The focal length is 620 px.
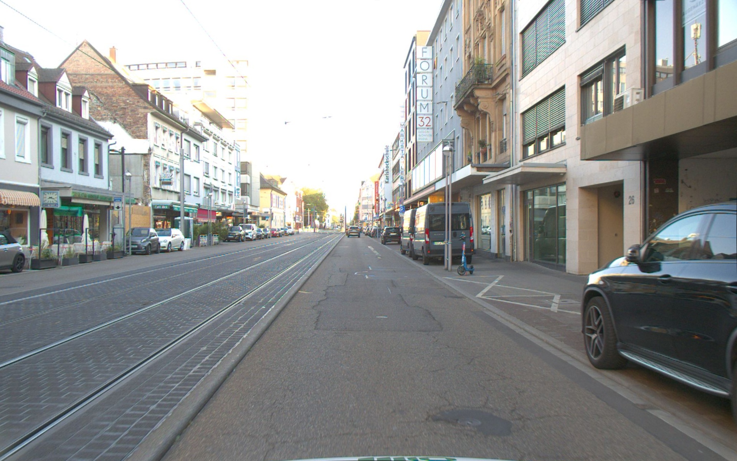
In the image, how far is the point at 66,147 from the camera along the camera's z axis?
117ft

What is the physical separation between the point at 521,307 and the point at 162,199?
4570 centimetres

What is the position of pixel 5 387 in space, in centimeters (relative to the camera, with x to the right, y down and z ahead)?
(-334, 138, 560)

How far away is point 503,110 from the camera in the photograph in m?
29.3

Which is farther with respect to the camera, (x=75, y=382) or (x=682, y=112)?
(x=682, y=112)

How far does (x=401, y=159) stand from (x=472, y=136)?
4385 centimetres

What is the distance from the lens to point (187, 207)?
179 ft

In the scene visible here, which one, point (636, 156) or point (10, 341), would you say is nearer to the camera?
point (10, 341)

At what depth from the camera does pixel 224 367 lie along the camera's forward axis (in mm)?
6498

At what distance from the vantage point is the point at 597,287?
6947 mm

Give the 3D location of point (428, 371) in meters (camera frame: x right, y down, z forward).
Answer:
(0.58, 1.49, 6.69)

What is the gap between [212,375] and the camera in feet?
19.9

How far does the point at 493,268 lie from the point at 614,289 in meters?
16.1

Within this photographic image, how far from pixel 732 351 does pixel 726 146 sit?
11.8 meters

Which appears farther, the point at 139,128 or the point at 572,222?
the point at 139,128

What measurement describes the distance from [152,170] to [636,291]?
4902 centimetres

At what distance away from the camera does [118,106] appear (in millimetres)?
49828

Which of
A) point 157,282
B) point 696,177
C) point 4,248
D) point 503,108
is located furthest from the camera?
point 503,108

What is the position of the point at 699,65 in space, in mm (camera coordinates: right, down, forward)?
(6628, -3121, 12637)

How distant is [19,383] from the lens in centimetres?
580

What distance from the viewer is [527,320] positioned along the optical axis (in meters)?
10.5

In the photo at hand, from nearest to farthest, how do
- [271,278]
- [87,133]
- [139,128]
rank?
1. [271,278]
2. [87,133]
3. [139,128]

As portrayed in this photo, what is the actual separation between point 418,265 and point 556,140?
7.48 meters
